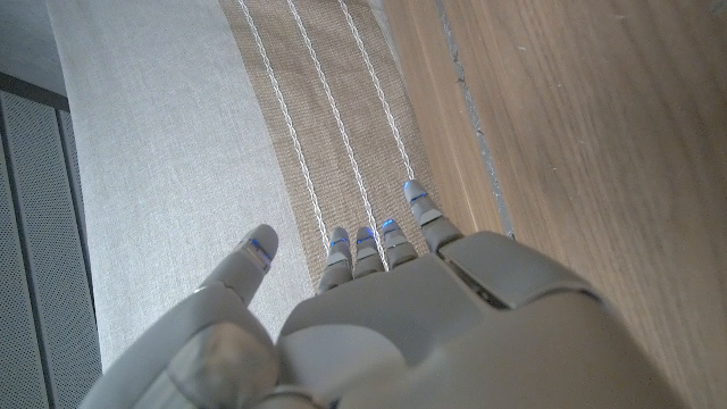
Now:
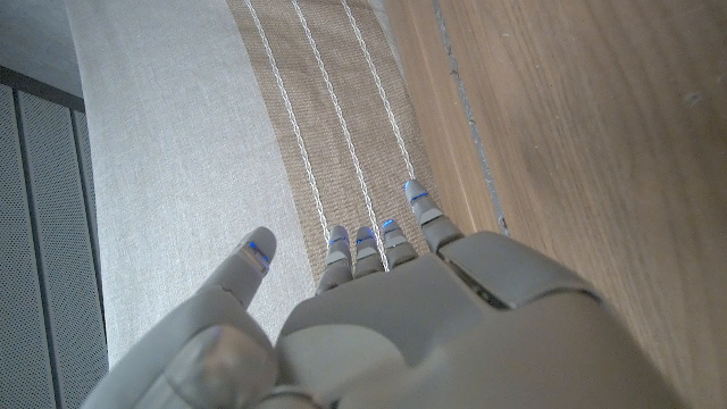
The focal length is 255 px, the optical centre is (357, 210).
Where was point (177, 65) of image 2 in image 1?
[167, 65]
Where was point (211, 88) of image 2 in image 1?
[203, 89]
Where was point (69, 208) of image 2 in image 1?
[58, 212]
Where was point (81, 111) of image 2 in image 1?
[67, 112]
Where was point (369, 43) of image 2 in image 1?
[367, 42]
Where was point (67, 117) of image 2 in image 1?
[53, 118]
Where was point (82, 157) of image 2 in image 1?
[69, 159]
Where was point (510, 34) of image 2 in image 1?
[528, 48]
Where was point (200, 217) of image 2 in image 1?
[194, 225]
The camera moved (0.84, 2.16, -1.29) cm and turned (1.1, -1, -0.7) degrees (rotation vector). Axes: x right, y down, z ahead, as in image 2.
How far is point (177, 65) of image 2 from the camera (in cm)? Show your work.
In image 1: (167, 65)
Lens distortion: small, but non-square pixels can throw off triangulation
Estimated depth ~ 64.7 cm
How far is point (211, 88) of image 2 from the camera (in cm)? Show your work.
In image 1: (203, 89)
Lens distortion: small, but non-square pixels can throw off triangulation
Estimated depth ~ 62.3 cm
